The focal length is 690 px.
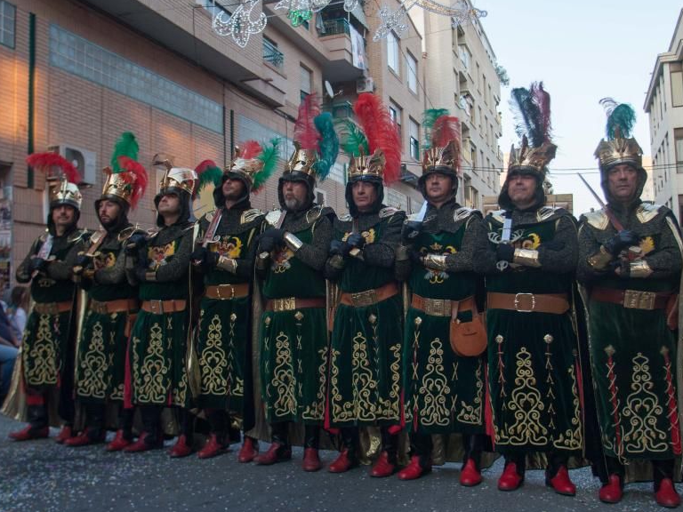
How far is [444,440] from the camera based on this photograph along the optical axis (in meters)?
4.99

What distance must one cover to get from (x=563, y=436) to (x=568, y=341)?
60 centimetres

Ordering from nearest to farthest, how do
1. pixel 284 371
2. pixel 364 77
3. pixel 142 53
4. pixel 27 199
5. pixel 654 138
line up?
pixel 284 371, pixel 27 199, pixel 142 53, pixel 364 77, pixel 654 138

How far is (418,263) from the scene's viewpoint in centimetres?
478

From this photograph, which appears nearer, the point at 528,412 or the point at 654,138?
the point at 528,412

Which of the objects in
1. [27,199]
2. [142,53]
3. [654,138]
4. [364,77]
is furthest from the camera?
[654,138]

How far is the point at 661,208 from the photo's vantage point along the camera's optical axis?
14.4 ft

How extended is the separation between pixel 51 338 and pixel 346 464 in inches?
123

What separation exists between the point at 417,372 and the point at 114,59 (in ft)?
35.3

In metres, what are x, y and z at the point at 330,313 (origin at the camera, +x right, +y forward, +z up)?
(-0.08, 5.24, -0.43)

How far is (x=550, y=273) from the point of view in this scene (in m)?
4.43

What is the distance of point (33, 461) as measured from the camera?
220 inches

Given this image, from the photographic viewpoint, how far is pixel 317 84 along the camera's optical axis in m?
22.6

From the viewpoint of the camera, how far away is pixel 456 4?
462 inches

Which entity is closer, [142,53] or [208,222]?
[208,222]

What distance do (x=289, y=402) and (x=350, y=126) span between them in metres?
2.16

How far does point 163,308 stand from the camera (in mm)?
5793

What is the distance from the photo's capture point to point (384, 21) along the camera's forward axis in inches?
442

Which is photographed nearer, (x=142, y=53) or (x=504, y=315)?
(x=504, y=315)

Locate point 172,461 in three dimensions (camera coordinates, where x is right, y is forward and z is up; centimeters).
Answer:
(-131, 545, -160)

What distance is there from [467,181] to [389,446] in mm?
31583

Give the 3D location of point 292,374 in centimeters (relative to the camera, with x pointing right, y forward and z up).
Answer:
(-37, 526, -89)

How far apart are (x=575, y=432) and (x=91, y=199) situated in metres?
10.5
